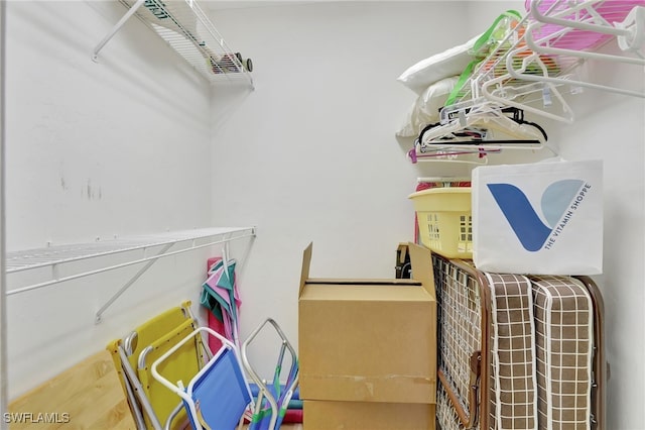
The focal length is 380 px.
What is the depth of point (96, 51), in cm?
143.6
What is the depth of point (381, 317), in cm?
142.1
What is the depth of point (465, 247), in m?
1.32
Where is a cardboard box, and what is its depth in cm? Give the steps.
Pixel: (369, 336)
Endpoints: (298, 354), (435, 318)
Span in the image = √((435 - 298)² + (354 - 318)²) = 142 px
Real span ≈ 53.1 cm
Distance = focal length · real span / span in the image = 380 · 53.1 / 142 = 142.1 cm
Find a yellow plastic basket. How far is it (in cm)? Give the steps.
Pixel: (445, 220)
Endpoints: (432, 188), (460, 257)
Span in the image = √((460 - 432)² + (257 - 188)²) = 74 px
Real span ≈ 26.4 cm
Distance = focal length · real span / span in the image = 380 · 26.4 / 74 = 135.6 cm
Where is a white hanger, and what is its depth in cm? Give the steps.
Pixel: (488, 123)
Endpoints: (423, 133), (543, 135)
Span in the image = √((543 - 423)² + (135 - 133)²) = 120 px
Real span ≈ 39.3 cm
Distance = focal length · real span / span in the image = 380 · 39.3 / 120 = 124.4 cm
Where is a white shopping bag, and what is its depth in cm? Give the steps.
Pixel: (538, 218)
Endpoints: (473, 219), (602, 216)
Span in the image = √((602 - 473)² + (219 - 216)²) = 129 px
Real span ≈ 35.6 cm
Distance = focal length · real span / span in the image = 380 · 35.6 / 129 = 104.9 cm
